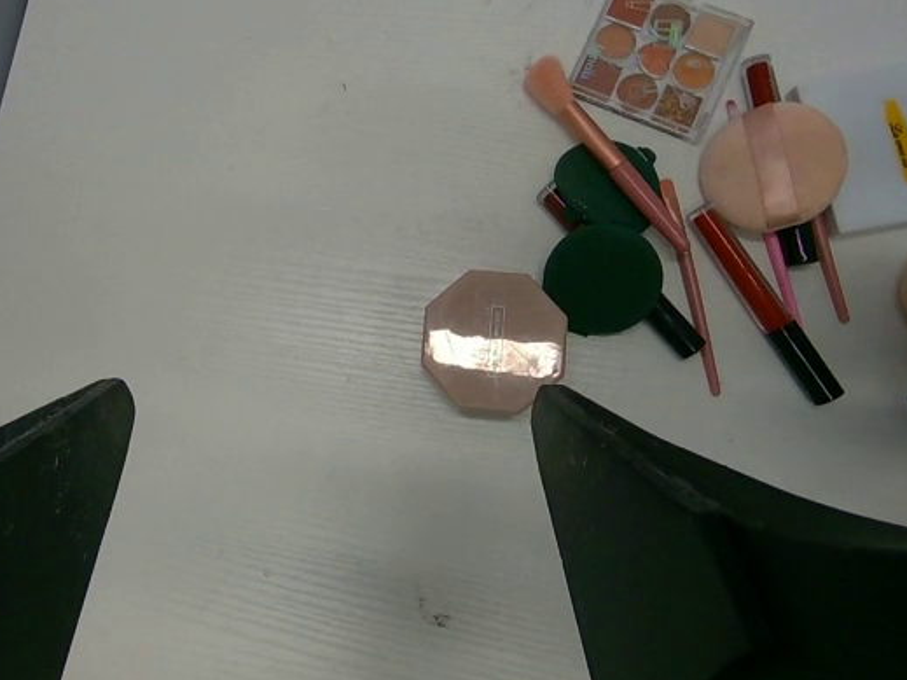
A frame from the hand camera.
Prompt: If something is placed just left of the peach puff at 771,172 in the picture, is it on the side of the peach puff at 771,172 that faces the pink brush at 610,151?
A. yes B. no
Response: A

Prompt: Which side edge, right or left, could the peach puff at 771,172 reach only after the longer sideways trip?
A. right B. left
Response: B

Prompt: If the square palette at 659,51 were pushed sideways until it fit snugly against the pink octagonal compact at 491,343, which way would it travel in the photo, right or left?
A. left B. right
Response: A

